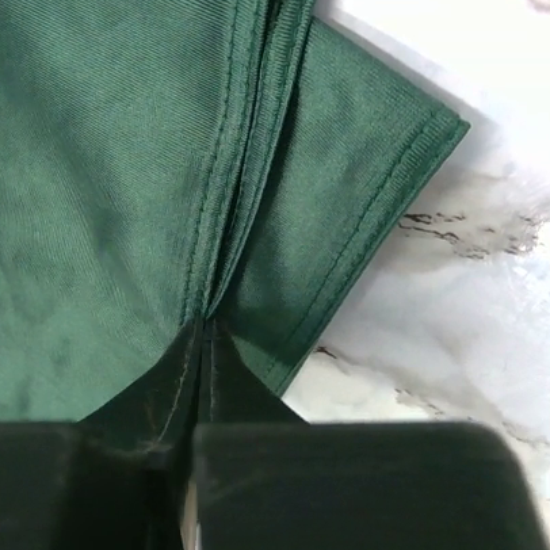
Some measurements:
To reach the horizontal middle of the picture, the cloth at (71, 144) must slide right.
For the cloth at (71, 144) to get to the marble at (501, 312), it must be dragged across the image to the right.
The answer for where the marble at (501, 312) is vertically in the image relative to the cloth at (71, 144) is down.
